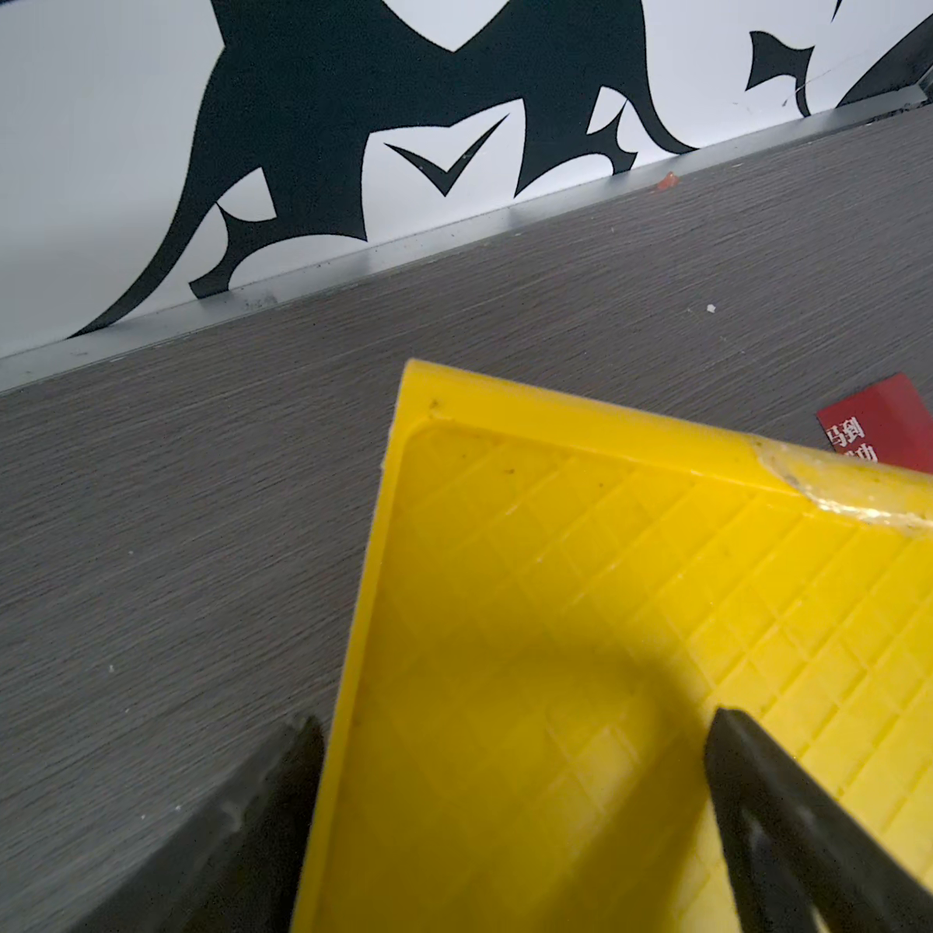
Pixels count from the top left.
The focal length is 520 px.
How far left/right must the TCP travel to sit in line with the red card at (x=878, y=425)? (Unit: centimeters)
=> right 28.9 cm
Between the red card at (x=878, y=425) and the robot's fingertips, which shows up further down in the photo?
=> the robot's fingertips
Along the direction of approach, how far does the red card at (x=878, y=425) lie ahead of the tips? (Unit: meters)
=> about 0.307 m
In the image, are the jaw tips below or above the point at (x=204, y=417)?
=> below
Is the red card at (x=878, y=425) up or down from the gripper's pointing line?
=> down
